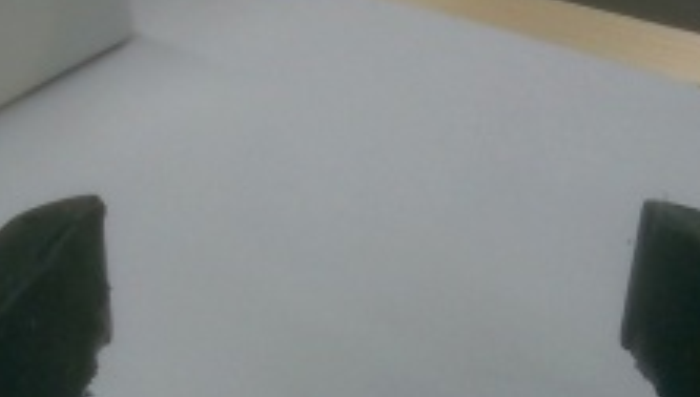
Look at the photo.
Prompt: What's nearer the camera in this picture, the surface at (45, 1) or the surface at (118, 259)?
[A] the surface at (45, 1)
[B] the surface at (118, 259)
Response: [B]

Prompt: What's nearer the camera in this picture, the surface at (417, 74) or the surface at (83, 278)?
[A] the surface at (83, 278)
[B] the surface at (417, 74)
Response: [A]

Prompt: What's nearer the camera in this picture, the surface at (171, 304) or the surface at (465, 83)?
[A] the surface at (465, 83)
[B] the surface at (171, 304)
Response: [B]

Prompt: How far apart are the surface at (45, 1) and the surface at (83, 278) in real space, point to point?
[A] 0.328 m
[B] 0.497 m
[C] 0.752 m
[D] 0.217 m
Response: [A]

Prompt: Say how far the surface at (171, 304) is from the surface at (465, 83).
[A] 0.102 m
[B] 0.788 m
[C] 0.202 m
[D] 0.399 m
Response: [C]

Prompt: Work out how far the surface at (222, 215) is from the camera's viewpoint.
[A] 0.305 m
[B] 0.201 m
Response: [A]

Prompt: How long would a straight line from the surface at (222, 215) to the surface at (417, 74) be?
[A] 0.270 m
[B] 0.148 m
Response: [B]

